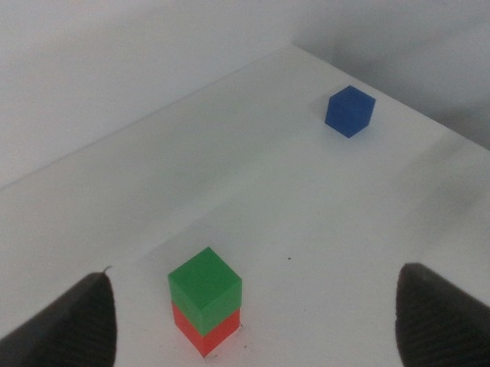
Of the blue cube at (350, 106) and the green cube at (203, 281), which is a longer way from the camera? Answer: The blue cube lies farther out.
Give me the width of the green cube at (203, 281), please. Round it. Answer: Just about 6 cm.
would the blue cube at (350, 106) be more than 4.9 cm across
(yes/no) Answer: Yes.
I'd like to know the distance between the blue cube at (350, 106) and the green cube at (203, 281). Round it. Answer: Roughly 38 cm.
